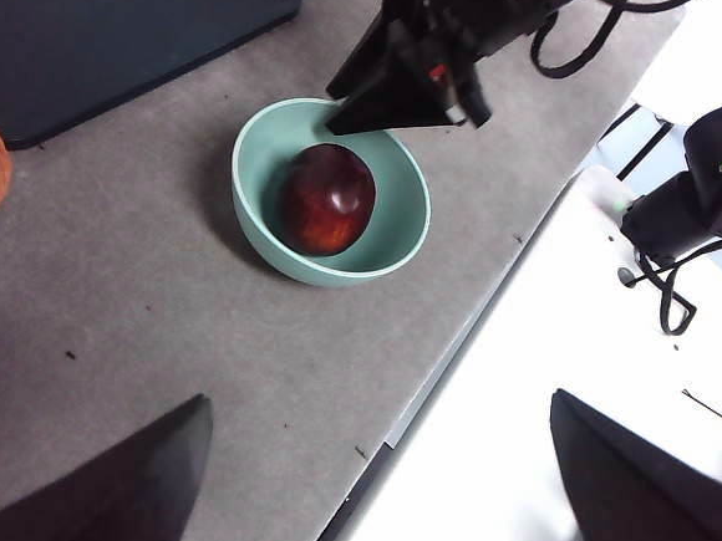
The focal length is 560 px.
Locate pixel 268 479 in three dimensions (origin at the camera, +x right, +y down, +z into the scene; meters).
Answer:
(-0.048, 0.109, 0.296)

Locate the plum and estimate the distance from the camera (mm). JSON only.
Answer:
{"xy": [326, 199], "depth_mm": 317}

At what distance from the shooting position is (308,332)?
0.340 meters

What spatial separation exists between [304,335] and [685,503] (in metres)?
0.274

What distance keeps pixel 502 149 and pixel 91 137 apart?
0.319m

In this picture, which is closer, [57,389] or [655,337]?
[57,389]

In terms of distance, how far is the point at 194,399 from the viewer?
118 millimetres

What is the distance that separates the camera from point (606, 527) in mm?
95

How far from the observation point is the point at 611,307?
1.493 feet

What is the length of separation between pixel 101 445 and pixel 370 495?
0.141 metres

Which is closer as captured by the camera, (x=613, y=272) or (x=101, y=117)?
(x=101, y=117)

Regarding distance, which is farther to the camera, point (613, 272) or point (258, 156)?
point (613, 272)

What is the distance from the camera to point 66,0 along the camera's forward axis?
1.204 feet

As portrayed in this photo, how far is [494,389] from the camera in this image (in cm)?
37.6

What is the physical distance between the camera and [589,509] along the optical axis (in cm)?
10.1

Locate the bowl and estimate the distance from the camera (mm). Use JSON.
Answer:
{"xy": [247, 159], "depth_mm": 337}

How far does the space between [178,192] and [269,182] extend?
0.180ft

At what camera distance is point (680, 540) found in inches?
2.94

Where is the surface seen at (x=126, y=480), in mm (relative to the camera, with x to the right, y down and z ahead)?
(-36, 33, 89)
